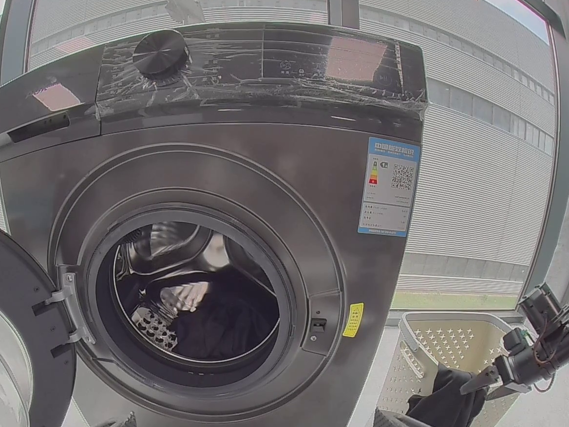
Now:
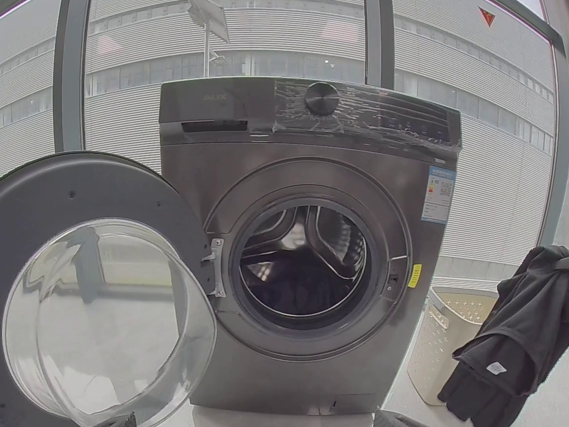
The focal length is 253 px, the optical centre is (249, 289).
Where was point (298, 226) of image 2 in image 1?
[217, 239]
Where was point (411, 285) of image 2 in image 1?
[348, 333]
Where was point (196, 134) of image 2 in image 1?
[25, 142]
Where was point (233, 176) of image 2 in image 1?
[67, 190]
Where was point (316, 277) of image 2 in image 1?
[233, 308]
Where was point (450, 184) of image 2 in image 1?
[410, 168]
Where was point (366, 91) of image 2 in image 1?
[238, 29]
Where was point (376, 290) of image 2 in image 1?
[293, 340]
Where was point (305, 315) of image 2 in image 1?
[212, 362]
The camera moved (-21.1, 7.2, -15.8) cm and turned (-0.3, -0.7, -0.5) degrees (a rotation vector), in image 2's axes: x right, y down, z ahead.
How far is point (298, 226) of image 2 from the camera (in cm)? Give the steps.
Match in image 1: (217, 239)
Lens distortion: small
Without the rotation = (217, 239) rotated by (0.3, 0.7, 0.5) degrees = (221, 237)
Shift in x = 221 - 298 = -77 px
Pixels from centre = 221 - 249 = -28 px
Depth = (focal length * move right - pixels from centre * move ahead) / shift = (253 * (-21.1) - (-28) * (-15.8)) / (-77) = (-5338.3 - 442.4) / (-77) = -5780.7 / (-77) = 75.1 cm
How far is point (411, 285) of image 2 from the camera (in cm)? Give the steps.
Match in image 1: (348, 333)
Lens distortion: too large to triangulate
Depth by eye ~ 50.1 cm
